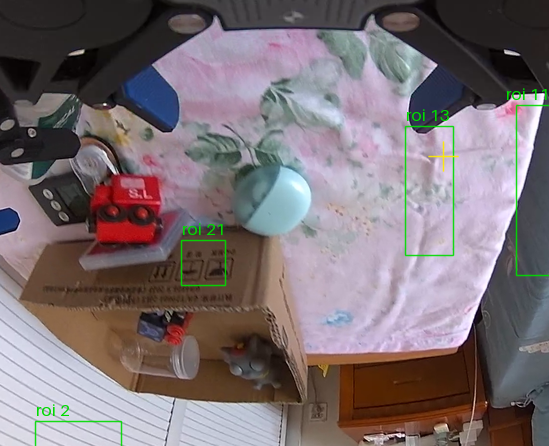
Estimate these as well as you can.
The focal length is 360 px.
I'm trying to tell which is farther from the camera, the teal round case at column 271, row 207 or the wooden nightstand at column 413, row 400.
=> wooden nightstand
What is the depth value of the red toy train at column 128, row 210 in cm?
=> 23
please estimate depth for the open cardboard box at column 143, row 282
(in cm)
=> 27
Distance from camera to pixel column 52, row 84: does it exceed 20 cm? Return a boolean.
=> false
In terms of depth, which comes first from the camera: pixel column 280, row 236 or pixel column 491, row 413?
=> pixel column 280, row 236
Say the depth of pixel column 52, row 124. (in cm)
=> 17
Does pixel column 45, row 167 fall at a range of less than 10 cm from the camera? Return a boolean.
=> false
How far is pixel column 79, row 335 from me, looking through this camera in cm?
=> 37
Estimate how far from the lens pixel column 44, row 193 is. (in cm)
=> 28
